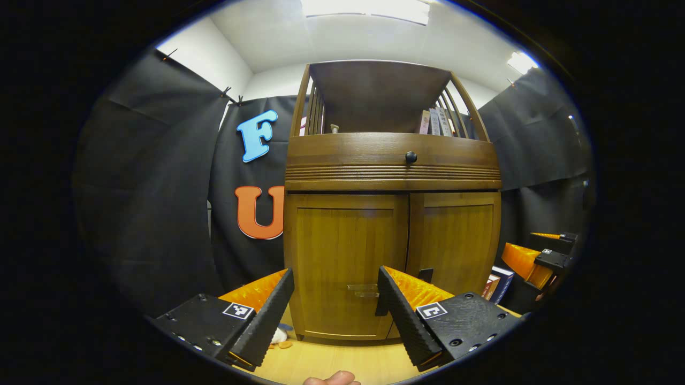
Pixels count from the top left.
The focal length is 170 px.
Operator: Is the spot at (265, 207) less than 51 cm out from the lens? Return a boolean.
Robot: false
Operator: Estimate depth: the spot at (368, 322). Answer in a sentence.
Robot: The z-distance from the camera to the spot at (368, 322) is 32.6 cm.
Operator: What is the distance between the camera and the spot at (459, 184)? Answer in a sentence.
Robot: The distance from the camera to the spot at (459, 184) is 32.5 cm.
